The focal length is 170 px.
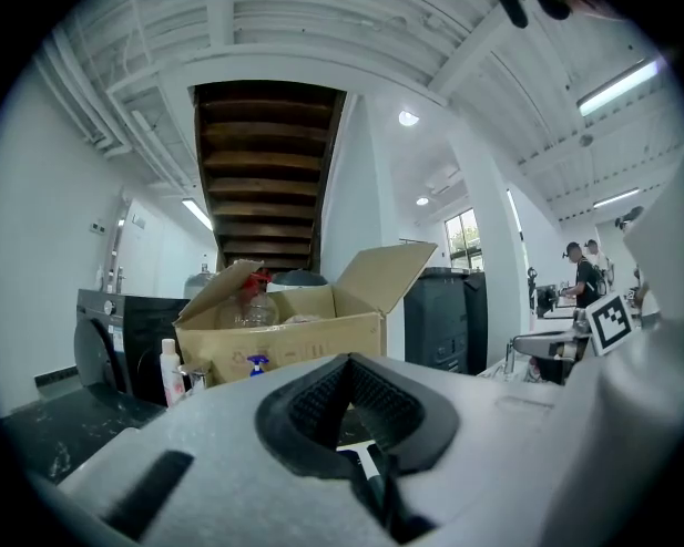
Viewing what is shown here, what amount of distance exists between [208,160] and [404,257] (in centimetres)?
190.0

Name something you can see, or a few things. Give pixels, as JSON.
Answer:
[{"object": "squeegee", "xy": [361, 453]}]

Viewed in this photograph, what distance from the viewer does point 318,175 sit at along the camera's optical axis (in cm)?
155.5

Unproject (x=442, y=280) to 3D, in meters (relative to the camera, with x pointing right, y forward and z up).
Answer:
(0.608, 0.919, -0.043)

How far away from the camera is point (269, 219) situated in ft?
6.180

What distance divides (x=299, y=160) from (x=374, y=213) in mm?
1129

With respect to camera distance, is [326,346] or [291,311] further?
[291,311]

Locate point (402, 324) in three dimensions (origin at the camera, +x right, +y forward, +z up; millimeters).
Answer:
(274, 708, -232)

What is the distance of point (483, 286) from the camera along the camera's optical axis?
110.5 cm

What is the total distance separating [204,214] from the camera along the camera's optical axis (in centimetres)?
223.4

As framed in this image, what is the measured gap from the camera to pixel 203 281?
4.208 feet

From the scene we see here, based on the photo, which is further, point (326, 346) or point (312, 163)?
point (312, 163)

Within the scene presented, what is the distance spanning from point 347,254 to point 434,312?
2.316 ft

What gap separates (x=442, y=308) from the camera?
0.885 meters

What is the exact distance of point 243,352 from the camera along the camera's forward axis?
32.0 cm

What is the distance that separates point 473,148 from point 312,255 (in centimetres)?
213.7

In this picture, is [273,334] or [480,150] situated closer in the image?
[273,334]

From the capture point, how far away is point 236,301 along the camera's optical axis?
65.6 centimetres
